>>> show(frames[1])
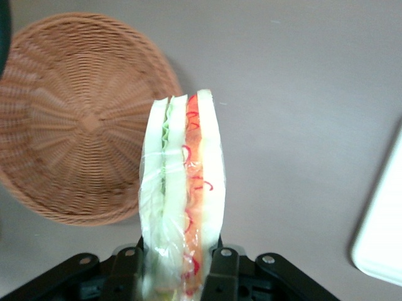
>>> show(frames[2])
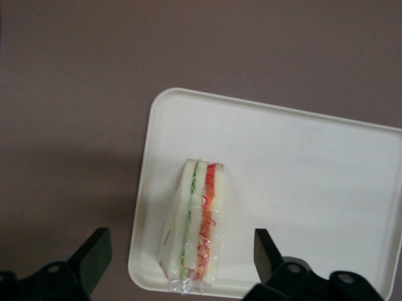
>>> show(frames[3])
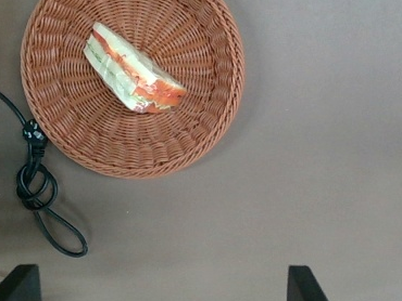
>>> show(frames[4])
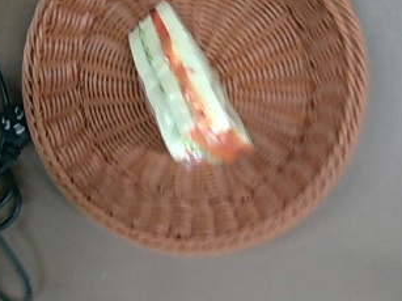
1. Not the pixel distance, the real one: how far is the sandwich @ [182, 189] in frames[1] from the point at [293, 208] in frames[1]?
around 305 millimeters
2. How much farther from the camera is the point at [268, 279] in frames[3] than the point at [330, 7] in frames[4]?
279 millimeters
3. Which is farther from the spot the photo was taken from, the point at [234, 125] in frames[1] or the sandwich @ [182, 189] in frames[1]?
the point at [234, 125] in frames[1]
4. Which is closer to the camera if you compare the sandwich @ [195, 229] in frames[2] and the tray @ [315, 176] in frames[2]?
the sandwich
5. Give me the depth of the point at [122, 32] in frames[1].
around 313 millimeters
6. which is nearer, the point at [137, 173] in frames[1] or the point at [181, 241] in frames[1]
the point at [181, 241] in frames[1]
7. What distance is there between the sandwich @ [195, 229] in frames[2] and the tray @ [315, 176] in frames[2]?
around 193 millimeters
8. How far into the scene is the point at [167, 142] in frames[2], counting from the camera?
around 318 millimeters
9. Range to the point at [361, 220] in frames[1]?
around 376 millimeters
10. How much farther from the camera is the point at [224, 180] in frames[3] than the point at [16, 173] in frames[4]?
123 millimeters
